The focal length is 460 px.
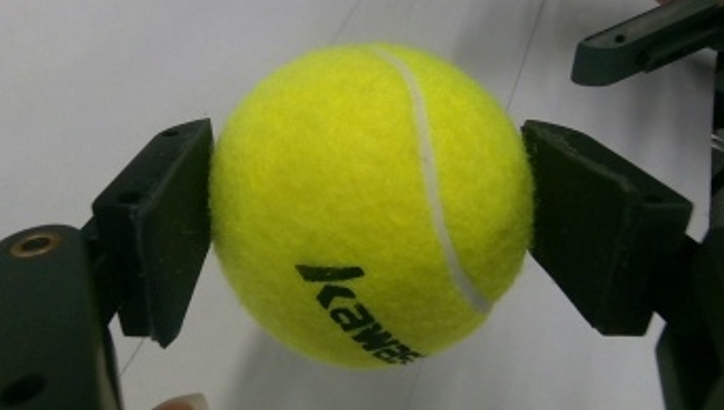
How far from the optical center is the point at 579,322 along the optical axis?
0.631 feet

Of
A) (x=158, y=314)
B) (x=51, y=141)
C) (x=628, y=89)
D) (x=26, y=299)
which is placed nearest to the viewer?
(x=26, y=299)

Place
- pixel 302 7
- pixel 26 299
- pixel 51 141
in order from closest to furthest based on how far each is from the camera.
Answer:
pixel 26 299
pixel 51 141
pixel 302 7

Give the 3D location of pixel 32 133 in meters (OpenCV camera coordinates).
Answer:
(-0.129, -0.028, 0.171)

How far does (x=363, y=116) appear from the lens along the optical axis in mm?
80

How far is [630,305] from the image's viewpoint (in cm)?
8.4

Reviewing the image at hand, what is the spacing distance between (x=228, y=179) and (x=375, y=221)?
0.105 feet

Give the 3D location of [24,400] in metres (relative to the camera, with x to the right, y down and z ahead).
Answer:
(-0.038, 0.022, 0.049)

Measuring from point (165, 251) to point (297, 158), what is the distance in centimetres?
2.9

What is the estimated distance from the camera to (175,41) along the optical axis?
20.5 centimetres

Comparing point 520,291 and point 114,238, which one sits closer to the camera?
point 114,238

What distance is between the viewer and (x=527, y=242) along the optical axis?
0.314 feet

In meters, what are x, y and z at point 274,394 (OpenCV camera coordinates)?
(-0.030, 0.064, 0.154)

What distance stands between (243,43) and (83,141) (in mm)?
85

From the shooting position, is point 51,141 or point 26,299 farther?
point 51,141

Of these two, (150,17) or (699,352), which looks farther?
(150,17)

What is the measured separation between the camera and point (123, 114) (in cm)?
18.4

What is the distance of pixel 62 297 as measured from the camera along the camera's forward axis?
2.35 inches

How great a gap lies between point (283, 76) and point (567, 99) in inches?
8.01

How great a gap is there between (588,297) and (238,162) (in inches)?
2.82

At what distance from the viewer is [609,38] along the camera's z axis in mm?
154

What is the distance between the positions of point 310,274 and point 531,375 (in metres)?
0.13

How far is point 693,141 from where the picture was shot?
254 mm
